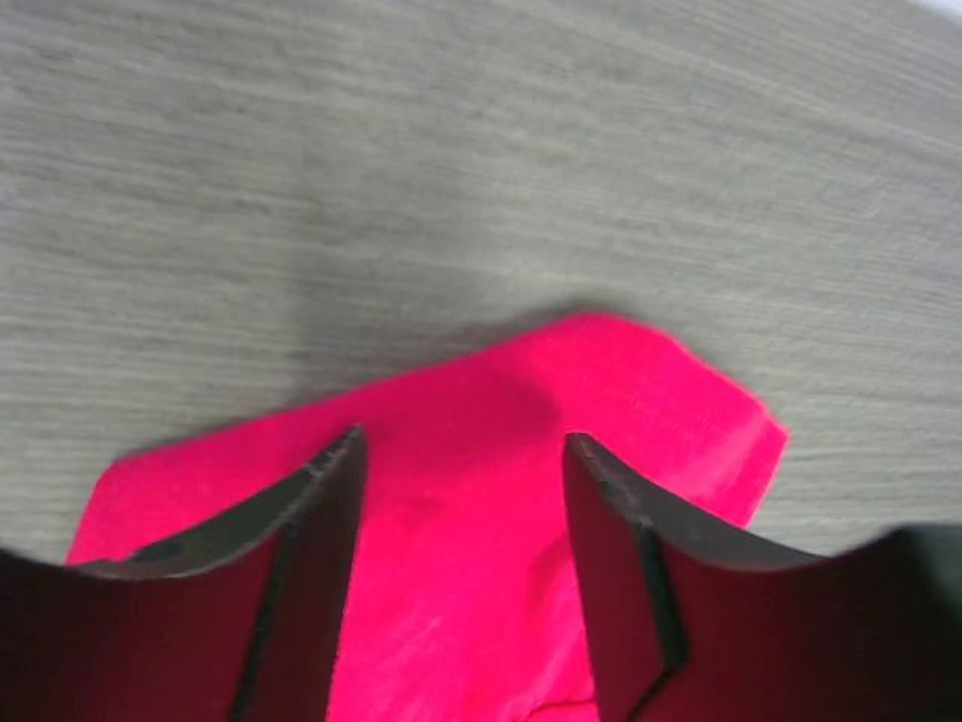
The TCP must translate sideways to align with the red cloth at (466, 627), by 0.2 cm left.
